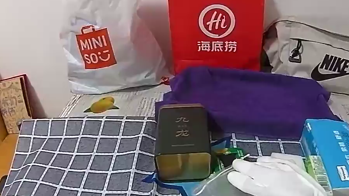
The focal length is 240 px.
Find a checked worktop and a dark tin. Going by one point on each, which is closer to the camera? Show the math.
Checked worktop: pixel (95, 175), depth ≈ 35.8 cm
Dark tin: pixel (182, 149), depth ≈ 32.4 cm
Compare the depths: 32.4 < 35.8
Answer: dark tin
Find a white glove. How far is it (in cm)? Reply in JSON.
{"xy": [273, 179], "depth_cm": 27.8}
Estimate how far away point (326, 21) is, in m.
0.64
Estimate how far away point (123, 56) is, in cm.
48.6
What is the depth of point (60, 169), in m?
0.36
